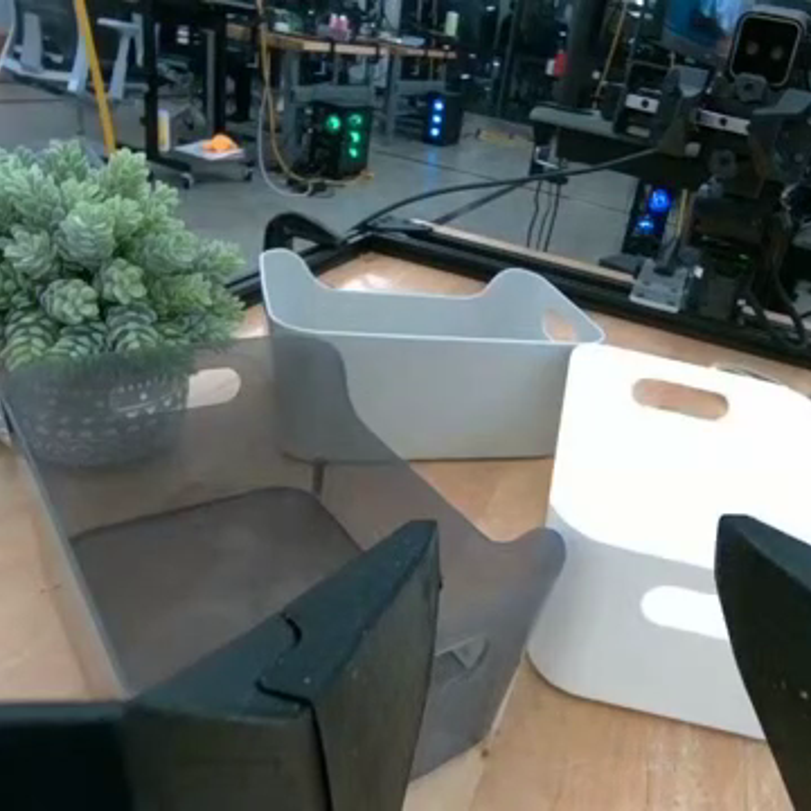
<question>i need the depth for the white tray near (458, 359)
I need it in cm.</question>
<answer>40.2</answer>
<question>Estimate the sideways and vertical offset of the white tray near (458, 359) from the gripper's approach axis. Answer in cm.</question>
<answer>left: 3.7 and down: 5.4</answer>
